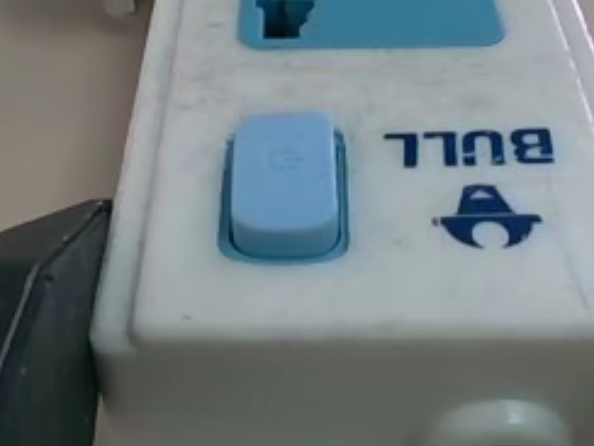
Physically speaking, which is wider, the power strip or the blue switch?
the power strip
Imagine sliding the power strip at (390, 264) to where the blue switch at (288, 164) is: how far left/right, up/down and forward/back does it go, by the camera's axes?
left 10 millimetres, then up 10 millimetres, then forward 6 millimetres
